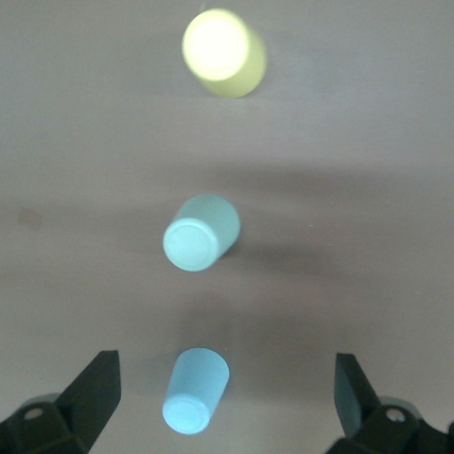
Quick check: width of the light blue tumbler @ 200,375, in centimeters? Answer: 6.6
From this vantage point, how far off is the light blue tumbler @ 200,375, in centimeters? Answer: 45.1
